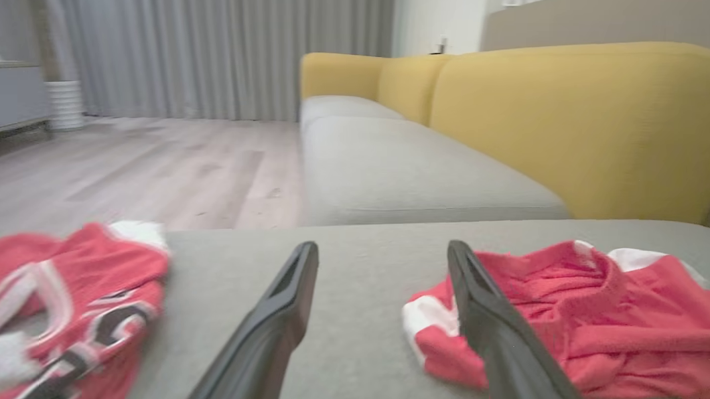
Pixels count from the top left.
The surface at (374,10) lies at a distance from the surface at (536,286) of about 3.74 m.
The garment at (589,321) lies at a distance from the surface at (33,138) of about 3.35 m.
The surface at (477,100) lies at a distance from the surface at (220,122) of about 2.80 m.
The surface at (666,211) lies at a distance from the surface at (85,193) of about 2.06 m.
